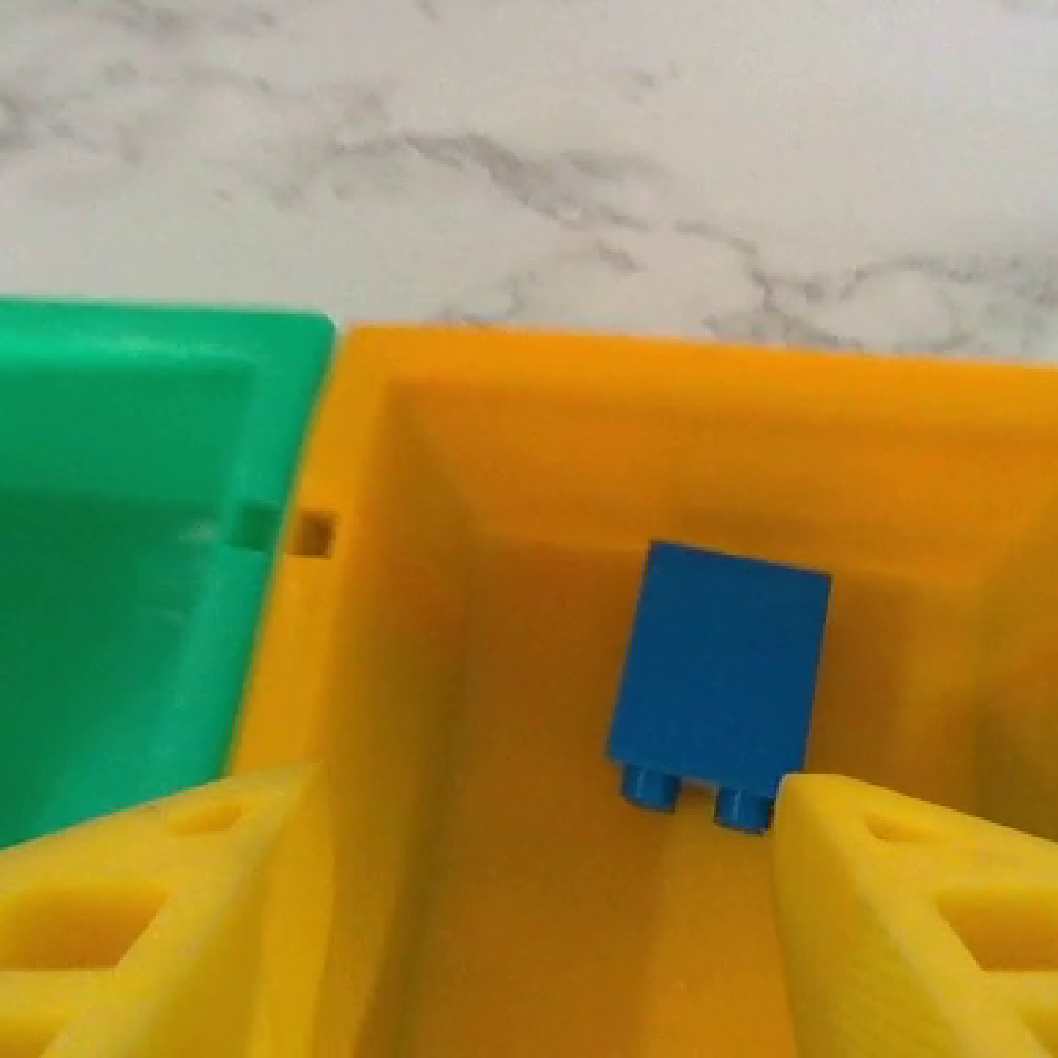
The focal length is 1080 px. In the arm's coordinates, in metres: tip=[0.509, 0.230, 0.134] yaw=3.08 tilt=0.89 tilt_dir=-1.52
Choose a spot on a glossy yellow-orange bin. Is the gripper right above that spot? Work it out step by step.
Glossy yellow-orange bin: pixel (991, 463)
Spot straight below the gripper: (646, 880)
Error right in the image ~ 0.056 m
Error up in the image ~ 0.054 m
Image right, in the arm's axes = (cos(yaw), sin(yaw)) = (cos(3.08), sin(3.08)) = (-0.998, 0.062)
Image up, in the arm's axes = (-sin(yaw), cos(yaw)) = (-0.062, -0.998)
Move = error right * image right + error up * image up = 0.056 * (-0.998, 0.062) + 0.054 * (-0.062, -0.998) = (-0.059, -0.050) m
Goal = tip + move = (0.509, 0.230) + (-0.059, -0.050) = (0.450, 0.180) m
Length of the move = sqrt((-0.059)**2 + (-0.050)**2) = 0.077 m
Lined up (within 0.02 m)? 0.077 >= 0.02, so no
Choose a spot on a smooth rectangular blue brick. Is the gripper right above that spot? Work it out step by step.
Smooth rectangular blue brick: pixel (720, 662)
Spot straight below the gripper: (646, 880)
Error right in the image ~ 0.015 m
Error up in the image ~ 0.032 m
Image right, in the arm's axes = (cos(yaw), sin(yaw)) = (cos(3.08), sin(3.08)) = (-0.998, 0.062)
Image up, in the arm's axes = (-sin(yaw), cos(yaw)) = (-0.062, -0.998)
Move = error right * image right + error up * image up = 0.015 * (-0.998, 0.062) + 0.032 * (-0.062, -0.998) = (-0.017, -0.031) m
Goal = tip + move = (0.509, 0.230) + (-0.017, -0.031) = (0.492, 0.199) m
Length of the move = sqrt((-0.017)**2 + (-0.031)**2) = 0.035 m
Lined up (within 0.02 m)? 0.035 >= 0.02, so no
